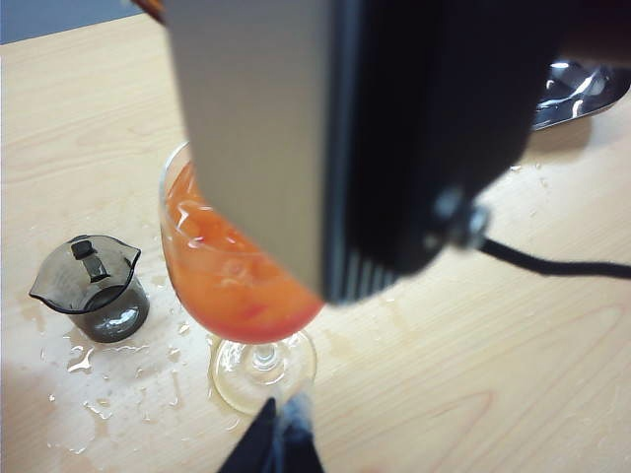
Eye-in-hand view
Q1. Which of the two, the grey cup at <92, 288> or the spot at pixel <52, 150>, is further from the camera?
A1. spot at pixel <52, 150>

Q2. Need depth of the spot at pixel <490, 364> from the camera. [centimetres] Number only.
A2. 34.2

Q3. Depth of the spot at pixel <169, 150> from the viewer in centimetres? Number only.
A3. 43.8

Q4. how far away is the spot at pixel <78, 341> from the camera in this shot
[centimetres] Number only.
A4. 32.6

